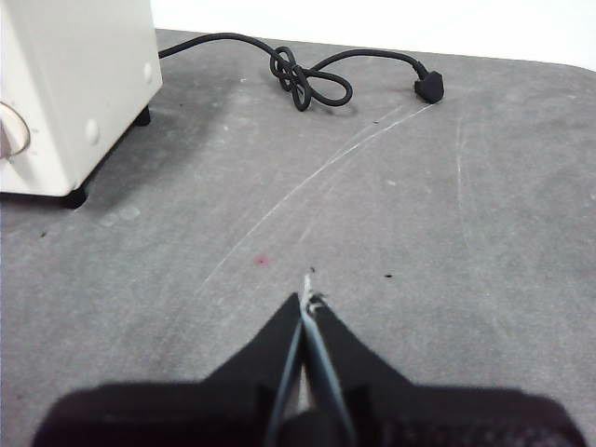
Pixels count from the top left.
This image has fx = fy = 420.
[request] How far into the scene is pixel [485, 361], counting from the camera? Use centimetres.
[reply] Approximately 24.1 cm
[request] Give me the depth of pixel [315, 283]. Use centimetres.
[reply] Approximately 28.0 cm
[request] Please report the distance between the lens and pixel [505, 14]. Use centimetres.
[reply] Approximately 64.2 cm
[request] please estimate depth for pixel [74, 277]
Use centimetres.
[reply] Approximately 27.0 cm
